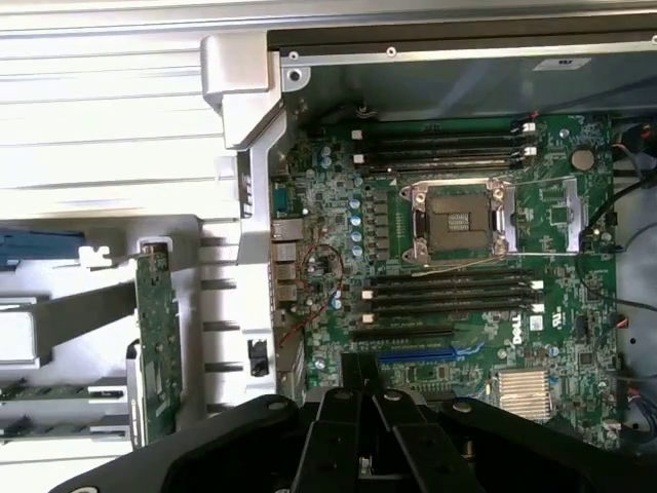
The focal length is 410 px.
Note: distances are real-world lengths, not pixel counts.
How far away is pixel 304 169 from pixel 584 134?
0.831 feet

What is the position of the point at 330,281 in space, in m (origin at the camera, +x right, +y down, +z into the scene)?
(0.002, 0.027, 0.361)

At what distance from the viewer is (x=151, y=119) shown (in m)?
0.375

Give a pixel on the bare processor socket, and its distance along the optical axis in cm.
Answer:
(457, 220), 35.8 cm

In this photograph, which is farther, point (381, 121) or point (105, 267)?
point (381, 121)

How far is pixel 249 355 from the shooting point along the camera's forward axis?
0.212 meters

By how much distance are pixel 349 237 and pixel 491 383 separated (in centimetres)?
18.5

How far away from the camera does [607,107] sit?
338 mm

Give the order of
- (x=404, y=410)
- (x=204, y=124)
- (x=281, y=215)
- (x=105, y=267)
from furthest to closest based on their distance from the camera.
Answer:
(x=204, y=124) > (x=281, y=215) > (x=105, y=267) > (x=404, y=410)

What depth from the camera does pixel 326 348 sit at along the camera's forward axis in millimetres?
364

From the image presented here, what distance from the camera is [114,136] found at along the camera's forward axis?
376 millimetres

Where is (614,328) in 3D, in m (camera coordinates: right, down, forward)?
(0.261, 0.070, 0.363)

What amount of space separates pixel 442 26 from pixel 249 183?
13.0 centimetres

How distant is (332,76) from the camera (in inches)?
9.17

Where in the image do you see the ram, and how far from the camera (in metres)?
(62, 390), 0.363 metres

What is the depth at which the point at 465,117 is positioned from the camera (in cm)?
35.5

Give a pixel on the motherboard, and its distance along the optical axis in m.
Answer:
[339, 236], 0.360 m

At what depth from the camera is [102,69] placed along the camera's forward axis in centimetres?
37.4

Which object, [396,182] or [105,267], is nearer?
[105,267]

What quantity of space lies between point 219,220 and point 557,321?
32.4cm
